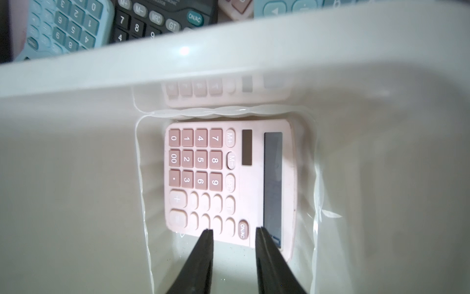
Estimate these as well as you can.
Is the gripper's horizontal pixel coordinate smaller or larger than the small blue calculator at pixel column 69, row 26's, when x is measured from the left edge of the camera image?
larger
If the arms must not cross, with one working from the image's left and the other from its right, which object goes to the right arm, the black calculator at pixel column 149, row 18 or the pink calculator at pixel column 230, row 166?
the pink calculator
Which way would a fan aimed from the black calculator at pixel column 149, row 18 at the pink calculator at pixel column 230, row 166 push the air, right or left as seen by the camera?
right
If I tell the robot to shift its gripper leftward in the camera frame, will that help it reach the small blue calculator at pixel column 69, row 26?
yes
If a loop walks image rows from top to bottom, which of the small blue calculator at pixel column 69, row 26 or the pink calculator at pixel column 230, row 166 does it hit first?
the small blue calculator
